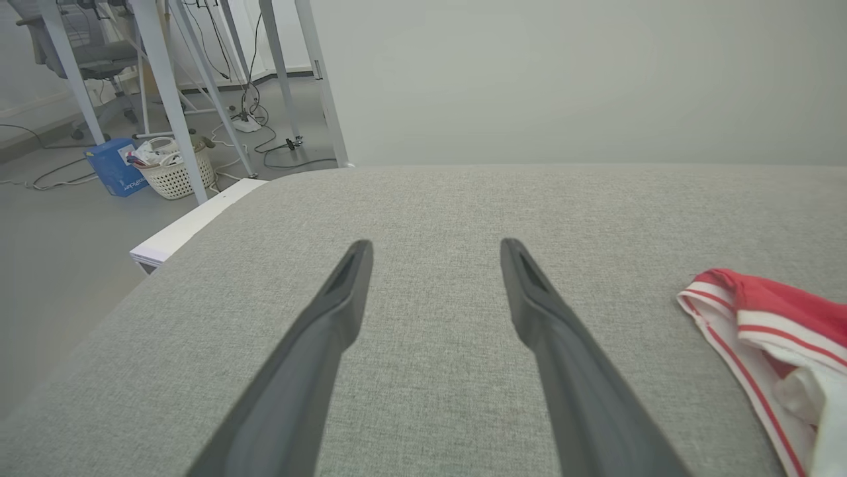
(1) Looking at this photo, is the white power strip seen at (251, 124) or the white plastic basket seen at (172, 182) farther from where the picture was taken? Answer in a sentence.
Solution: That's the white power strip.
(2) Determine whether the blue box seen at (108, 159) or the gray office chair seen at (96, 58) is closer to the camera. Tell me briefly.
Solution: The blue box, I think.
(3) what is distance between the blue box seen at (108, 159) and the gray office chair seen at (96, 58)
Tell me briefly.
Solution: Best guess: 1110mm.
